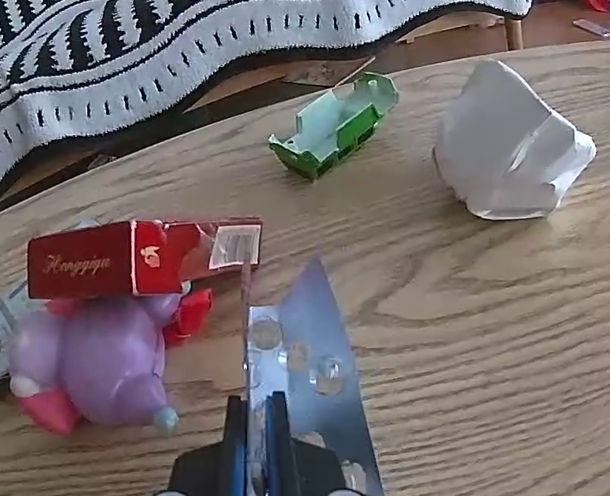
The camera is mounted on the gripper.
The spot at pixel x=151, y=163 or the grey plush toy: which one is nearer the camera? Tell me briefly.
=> I can't spot any grey plush toy.
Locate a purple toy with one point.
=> x=104, y=369
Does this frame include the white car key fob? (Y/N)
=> N
